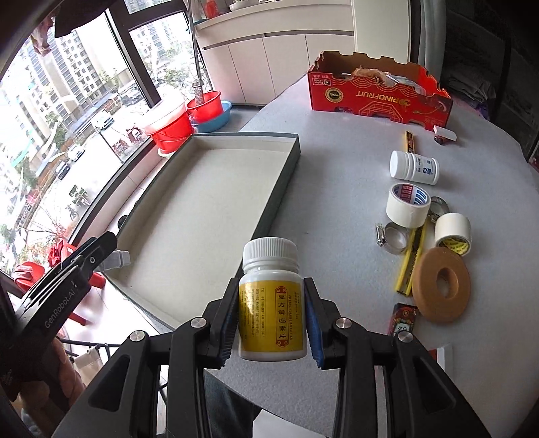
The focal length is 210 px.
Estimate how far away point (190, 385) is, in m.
0.04
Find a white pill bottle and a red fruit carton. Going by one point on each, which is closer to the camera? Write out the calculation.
White pill bottle: at (271, 303), depth ≈ 8.9 cm
Red fruit carton: at (380, 92), depth ≈ 27.7 cm
Depths: 8.9 < 27.7
Closer: white pill bottle
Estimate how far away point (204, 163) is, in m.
0.33
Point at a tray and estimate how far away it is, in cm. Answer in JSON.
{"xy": [279, 188], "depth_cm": 24.5}
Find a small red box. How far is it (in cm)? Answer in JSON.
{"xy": [404, 318], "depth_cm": 15.4}
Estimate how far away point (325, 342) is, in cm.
6.8
